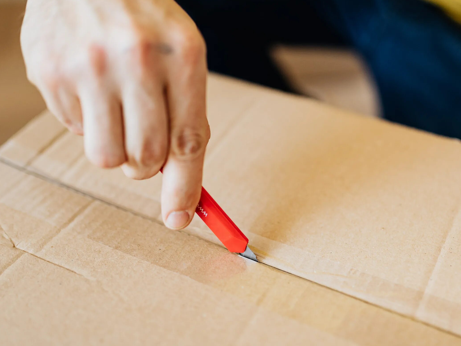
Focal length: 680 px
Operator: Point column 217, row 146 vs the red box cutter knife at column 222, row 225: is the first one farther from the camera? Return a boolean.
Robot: true
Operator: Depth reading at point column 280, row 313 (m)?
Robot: roughly 0.298m
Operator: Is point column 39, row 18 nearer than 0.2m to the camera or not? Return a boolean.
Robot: false
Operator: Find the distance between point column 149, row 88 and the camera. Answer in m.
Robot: roughly 0.276m
